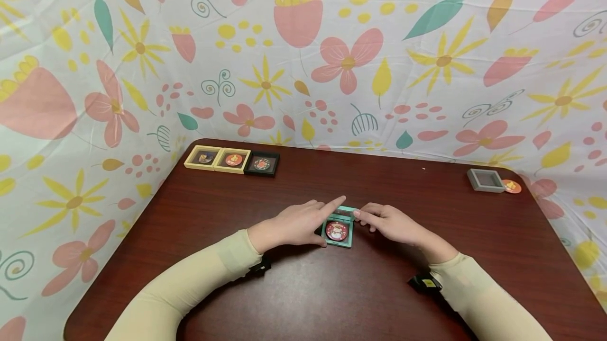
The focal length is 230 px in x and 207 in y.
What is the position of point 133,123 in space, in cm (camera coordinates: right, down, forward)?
(-32.4, -10.4, 45.0)

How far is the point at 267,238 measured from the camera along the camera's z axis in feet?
1.37

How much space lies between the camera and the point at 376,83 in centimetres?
49.7

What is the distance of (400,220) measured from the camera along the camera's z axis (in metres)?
0.44

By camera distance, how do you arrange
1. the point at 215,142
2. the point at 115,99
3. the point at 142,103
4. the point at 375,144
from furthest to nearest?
the point at 215,142 → the point at 375,144 → the point at 142,103 → the point at 115,99

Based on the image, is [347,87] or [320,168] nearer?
[347,87]

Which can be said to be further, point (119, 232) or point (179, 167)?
point (179, 167)

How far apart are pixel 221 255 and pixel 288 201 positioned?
0.24m

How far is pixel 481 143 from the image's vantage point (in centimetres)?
59.2

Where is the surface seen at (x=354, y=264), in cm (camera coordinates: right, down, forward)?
(13.0, 22.6, 48.9)

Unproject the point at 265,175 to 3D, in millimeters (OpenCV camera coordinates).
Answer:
(-86, 16, 660)

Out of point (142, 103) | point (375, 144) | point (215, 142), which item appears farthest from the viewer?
point (215, 142)

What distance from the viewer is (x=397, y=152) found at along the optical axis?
669 mm

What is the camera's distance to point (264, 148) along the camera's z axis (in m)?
0.74

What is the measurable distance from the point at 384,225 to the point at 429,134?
0.31 metres

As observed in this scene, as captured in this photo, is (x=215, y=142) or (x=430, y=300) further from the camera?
(x=215, y=142)

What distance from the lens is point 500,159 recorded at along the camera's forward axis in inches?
25.50

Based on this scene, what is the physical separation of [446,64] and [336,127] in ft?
0.92

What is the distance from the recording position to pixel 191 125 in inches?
28.06

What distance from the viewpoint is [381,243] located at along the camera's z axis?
51.4 cm

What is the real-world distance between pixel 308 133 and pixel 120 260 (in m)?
0.57

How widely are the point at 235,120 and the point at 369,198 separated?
0.46 metres

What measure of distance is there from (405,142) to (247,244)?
0.51 meters
